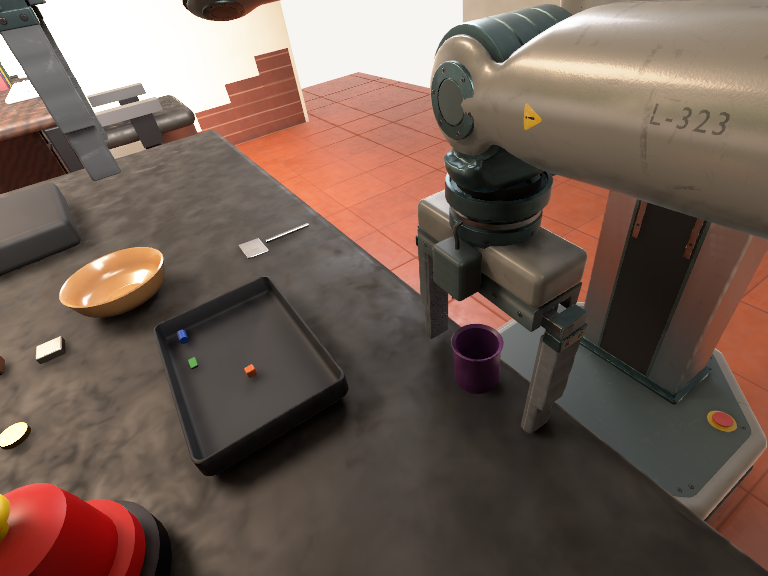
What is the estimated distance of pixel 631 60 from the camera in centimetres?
14.8

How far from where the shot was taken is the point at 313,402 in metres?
0.39

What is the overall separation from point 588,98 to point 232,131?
141.64 inches

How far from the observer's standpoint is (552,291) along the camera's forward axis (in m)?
0.27

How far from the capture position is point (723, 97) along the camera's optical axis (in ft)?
0.41

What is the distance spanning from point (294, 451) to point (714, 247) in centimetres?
71.7

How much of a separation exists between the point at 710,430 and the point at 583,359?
26.3 centimetres

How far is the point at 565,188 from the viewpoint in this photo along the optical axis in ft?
7.02

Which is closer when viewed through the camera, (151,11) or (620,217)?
(620,217)

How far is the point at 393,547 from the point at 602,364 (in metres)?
0.83

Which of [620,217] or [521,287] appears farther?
[620,217]

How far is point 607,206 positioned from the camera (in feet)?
2.65

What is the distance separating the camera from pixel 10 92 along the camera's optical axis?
190.2 cm

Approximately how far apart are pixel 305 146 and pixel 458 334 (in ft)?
9.93

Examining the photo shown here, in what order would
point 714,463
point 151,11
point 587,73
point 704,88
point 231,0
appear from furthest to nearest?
point 151,11
point 714,463
point 231,0
point 587,73
point 704,88

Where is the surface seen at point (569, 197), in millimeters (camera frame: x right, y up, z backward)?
(916, 447, -2066)

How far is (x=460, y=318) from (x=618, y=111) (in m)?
1.39

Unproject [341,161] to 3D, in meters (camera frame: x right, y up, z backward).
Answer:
(-0.286, 0.852, -2.820)

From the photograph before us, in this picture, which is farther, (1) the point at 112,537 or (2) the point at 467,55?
(1) the point at 112,537

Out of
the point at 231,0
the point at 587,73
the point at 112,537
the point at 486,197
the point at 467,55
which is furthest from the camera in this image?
the point at 231,0

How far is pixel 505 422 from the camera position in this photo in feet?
1.24

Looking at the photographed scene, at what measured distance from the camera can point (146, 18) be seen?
2708 mm

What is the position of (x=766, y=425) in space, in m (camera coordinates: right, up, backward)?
(0.981, -0.353, -1.074)
